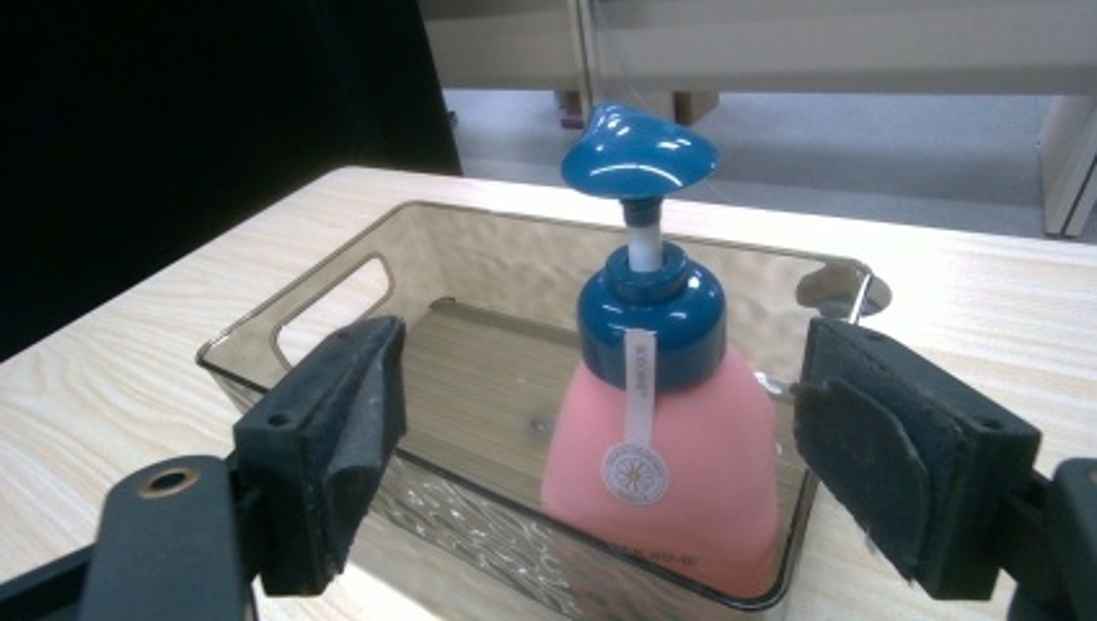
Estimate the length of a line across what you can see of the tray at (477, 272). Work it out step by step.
Real size ≈ 18.0 cm
Edges: (499, 581), (547, 219)
Size in pixels = √((547 - 499)² + (581 - 219)²) = 365 px
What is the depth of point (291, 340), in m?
0.390
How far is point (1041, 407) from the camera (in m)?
0.247
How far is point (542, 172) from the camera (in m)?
2.020
